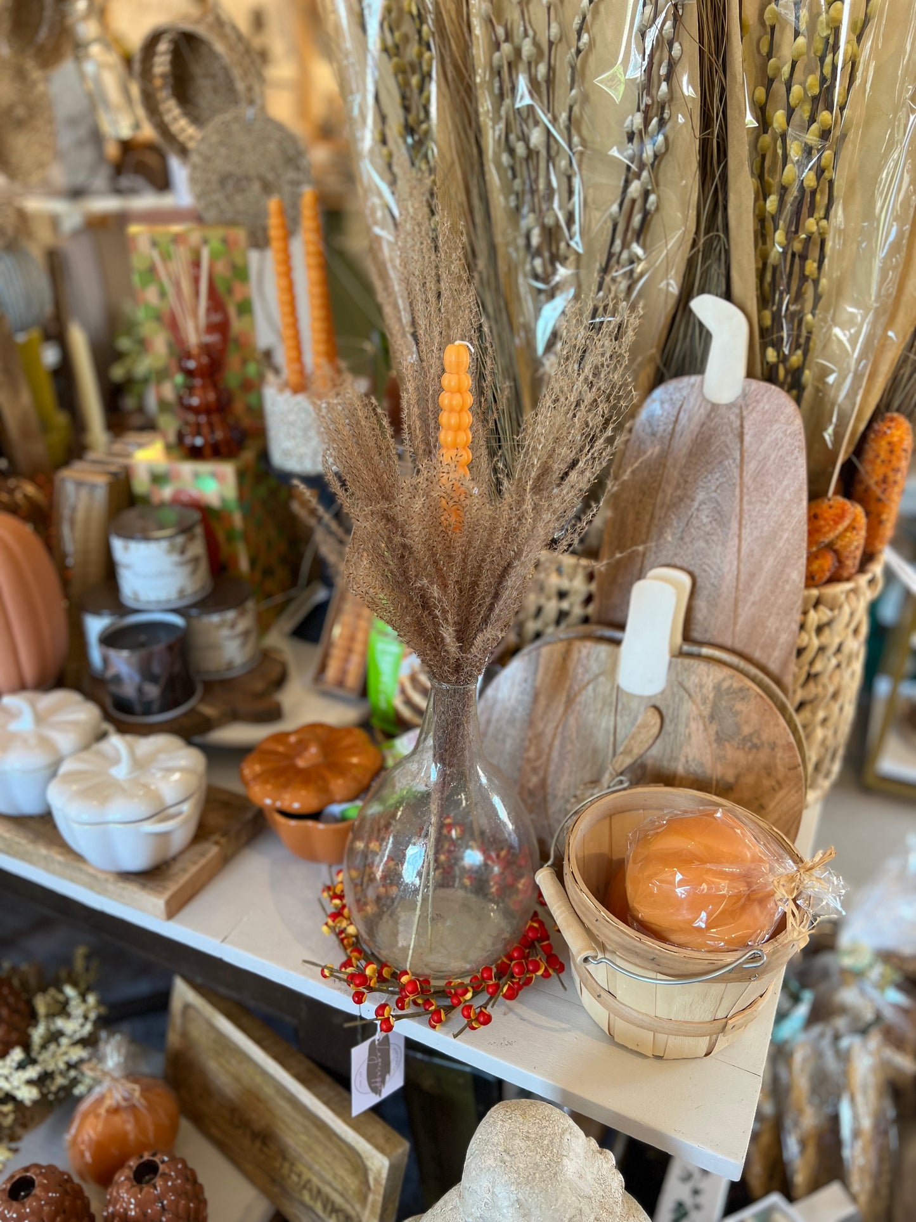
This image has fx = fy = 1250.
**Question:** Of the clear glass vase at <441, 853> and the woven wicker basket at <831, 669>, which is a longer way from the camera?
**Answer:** Looks like the woven wicker basket.

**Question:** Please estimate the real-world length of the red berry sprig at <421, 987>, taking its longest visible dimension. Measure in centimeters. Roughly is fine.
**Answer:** Roughly 22cm at its longest.

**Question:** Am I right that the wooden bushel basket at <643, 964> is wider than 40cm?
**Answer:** Nope.

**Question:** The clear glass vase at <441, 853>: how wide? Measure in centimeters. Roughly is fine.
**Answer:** Best guess: 16cm.

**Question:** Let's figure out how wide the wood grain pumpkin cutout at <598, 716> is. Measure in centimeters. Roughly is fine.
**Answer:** Maybe 31cm.

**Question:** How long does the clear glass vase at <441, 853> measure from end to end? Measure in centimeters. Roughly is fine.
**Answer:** 26cm.

